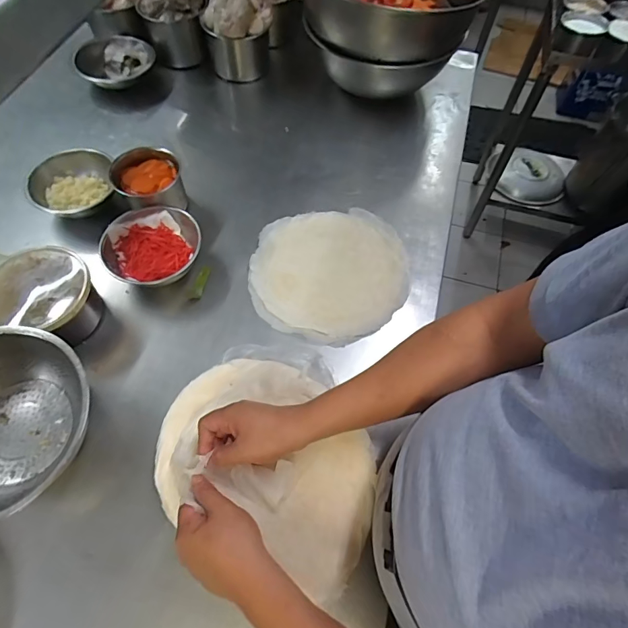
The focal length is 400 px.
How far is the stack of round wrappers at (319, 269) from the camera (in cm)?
70.0
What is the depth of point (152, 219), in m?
0.658
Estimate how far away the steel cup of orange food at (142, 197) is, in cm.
72.1
